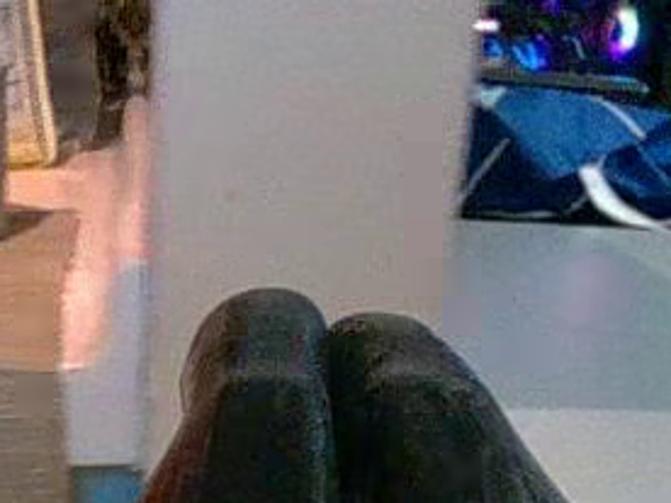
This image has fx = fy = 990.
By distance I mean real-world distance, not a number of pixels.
how far the spot at (x=74, y=380) from the spot at (x=536, y=134) -> 76.6 cm.
If I'm looking through this camera, how far away is the spot at (x=436, y=112)? -> 29.4 cm.
How far is the spot at (x=161, y=249) from me, looking through this camera? -> 29.3 cm.
Is the spot at (x=105, y=132) nearer to the camera than the spot at (x=536, y=134), or the other way round? -> The spot at (x=105, y=132).
Depth to the spot at (x=348, y=59), please. -> 28.5 cm.
What's the camera-distance offset of the spot at (x=103, y=98) beyond the spot at (x=74, y=380)? -> 45.9 cm.
